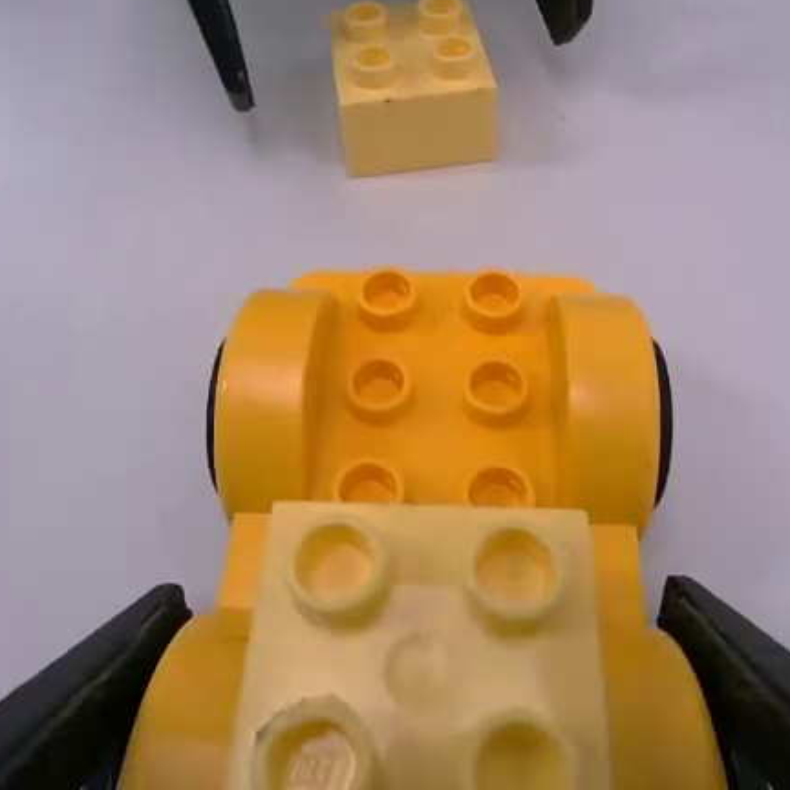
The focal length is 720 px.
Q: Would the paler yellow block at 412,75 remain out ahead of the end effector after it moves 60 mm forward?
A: Yes.
